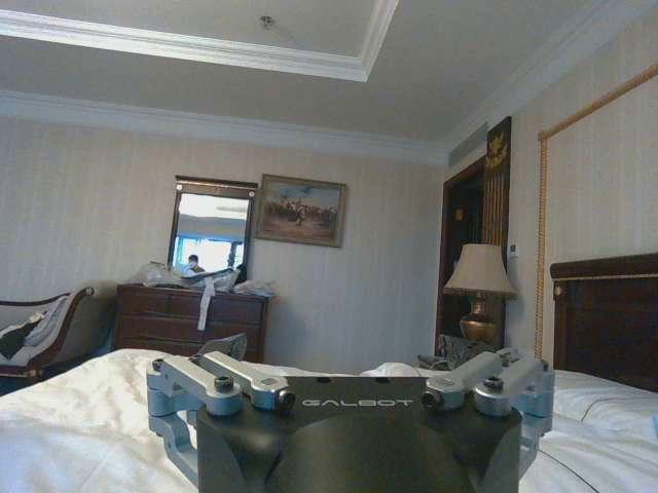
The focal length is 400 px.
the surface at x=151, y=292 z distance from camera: 3.13 meters.
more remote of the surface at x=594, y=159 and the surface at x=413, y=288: The surface at x=413, y=288.
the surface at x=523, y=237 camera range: 2.50 meters.
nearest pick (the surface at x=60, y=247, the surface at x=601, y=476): The surface at x=601, y=476.
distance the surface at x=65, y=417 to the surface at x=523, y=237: 2.47 meters.
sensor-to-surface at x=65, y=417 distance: 0.88 meters.
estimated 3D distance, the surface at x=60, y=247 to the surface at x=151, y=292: 1.15 meters.
